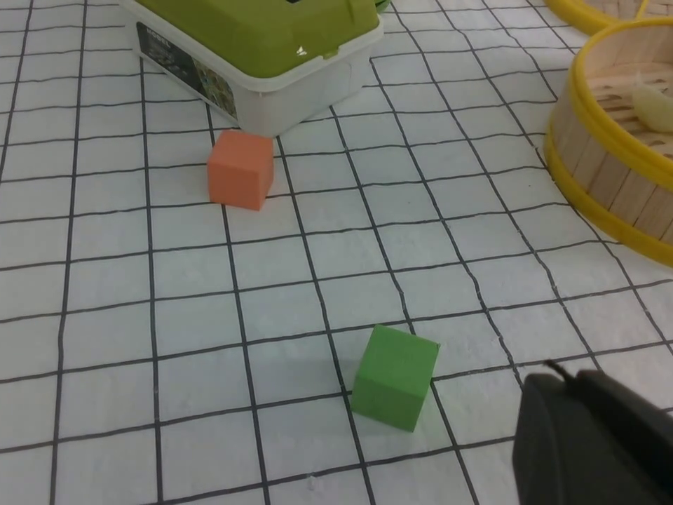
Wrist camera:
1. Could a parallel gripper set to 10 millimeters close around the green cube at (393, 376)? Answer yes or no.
No
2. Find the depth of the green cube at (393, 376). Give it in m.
The green cube at (393, 376) has a depth from the camera of 0.304 meters.
